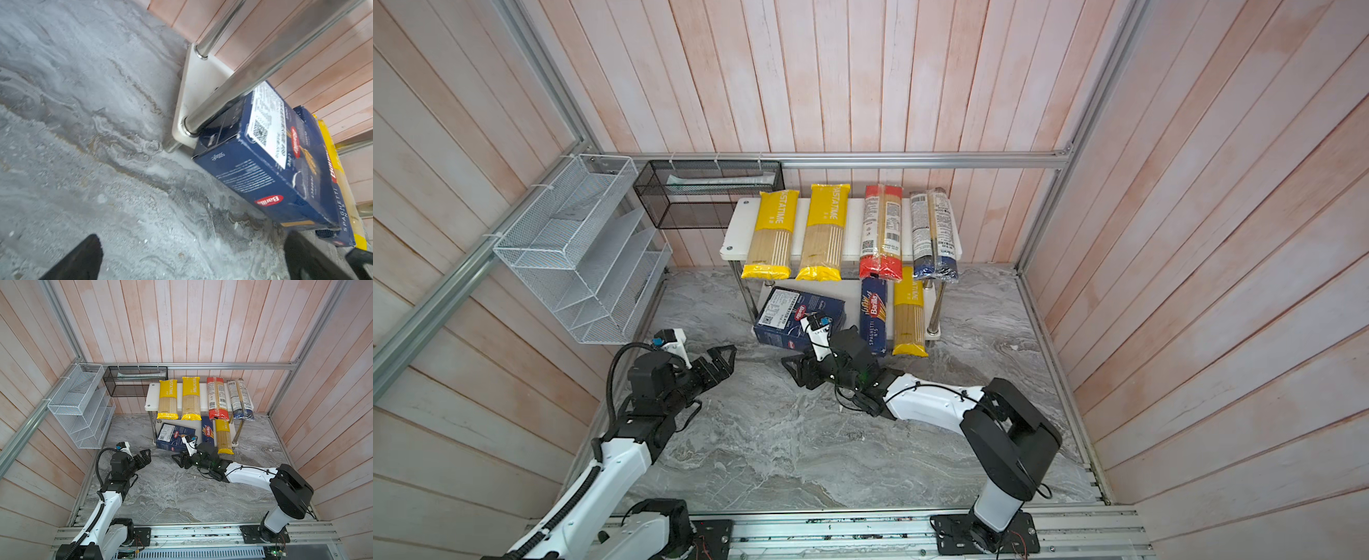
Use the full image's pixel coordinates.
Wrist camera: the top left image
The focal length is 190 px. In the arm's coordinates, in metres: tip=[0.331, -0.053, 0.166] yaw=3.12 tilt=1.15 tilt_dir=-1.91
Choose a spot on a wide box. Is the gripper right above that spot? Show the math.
Wide box: pixel (263, 160)
Going straight down, the gripper lands at: (114, 254)
Offset right in the picture ≈ 0.091 m
Offset up in the picture ≈ 0.072 m
Picture right, in the arm's axes = (cos(yaw), sin(yaw)) = (cos(3.12), sin(3.12)) = (-1.000, 0.022)
Picture up, in the arm's axes = (-sin(yaw), cos(yaw)) = (-0.022, -1.000)
Move = offset right · picture right + offset up · picture up = 0.091 · (-1.000, 0.022) + 0.072 · (-0.022, -1.000) = (-0.093, -0.070) m
Goal = tip + move = (0.331, -0.053) + (-0.093, -0.070) = (0.238, -0.123) m
Length of the move = √((-0.093)² + (-0.070)²) = 0.116 m
Lined up (within 0.02 m)? 0.116 ≥ 0.02, so no
